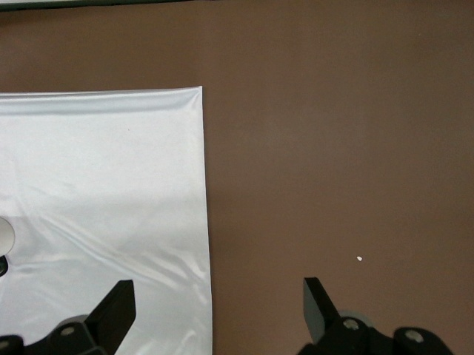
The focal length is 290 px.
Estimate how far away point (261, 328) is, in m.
0.579
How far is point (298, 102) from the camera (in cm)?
55.5
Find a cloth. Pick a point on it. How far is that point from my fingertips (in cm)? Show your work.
Where the fingertips would meet: at (219, 282), depth ≈ 16.4 cm
Cloth: at (103, 170), depth ≈ 57.0 cm
Ahead = object depth − fingertip depth = 57.0 − 16.4 = 40.6 cm
Right of the fingertips ≈ -26.0 cm
Down from the fingertips ≈ -7.6 cm
Total distance = √(ahead² + right² + down²) = √(40.6² + (-26.0)² + (-7.6)²) = 48.8 cm
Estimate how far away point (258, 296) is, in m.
0.576
